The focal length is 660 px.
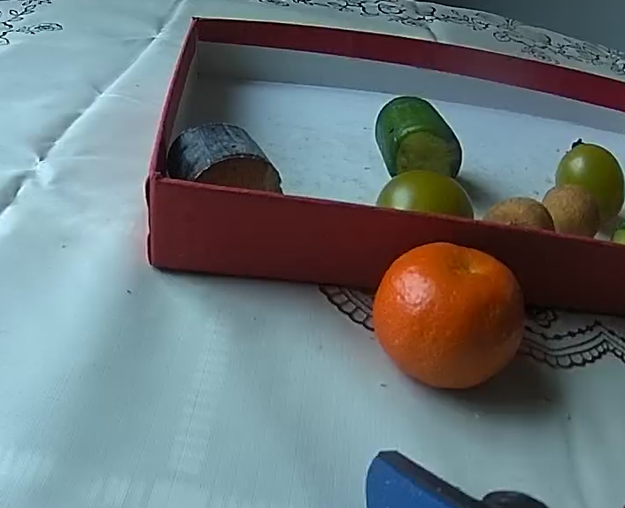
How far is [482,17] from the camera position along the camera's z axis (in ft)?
2.013

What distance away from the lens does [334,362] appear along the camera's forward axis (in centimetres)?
19.2

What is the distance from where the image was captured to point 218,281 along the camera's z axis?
21.5cm

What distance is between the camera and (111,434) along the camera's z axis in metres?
0.155

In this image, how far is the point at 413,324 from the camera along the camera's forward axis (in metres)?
0.178

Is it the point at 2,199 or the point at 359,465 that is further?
the point at 2,199

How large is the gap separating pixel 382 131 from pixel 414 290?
11.7cm

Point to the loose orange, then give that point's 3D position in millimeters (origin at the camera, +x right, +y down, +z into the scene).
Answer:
(448, 313), at (37, 15, 176)

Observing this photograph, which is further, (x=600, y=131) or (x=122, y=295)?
(x=600, y=131)

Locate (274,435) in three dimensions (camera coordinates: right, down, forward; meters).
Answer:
(-0.009, 0.047, 0.166)

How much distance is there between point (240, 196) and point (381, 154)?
125 millimetres

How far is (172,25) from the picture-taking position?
44.8 cm

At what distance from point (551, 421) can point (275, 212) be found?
0.347 ft

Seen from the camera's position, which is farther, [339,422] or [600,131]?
[600,131]

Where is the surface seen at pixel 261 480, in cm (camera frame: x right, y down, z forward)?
(-1.1, 5.4, 15.3)

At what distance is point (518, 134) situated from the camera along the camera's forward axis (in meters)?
0.359

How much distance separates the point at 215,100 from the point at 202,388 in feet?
0.642

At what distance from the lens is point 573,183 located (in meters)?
0.282
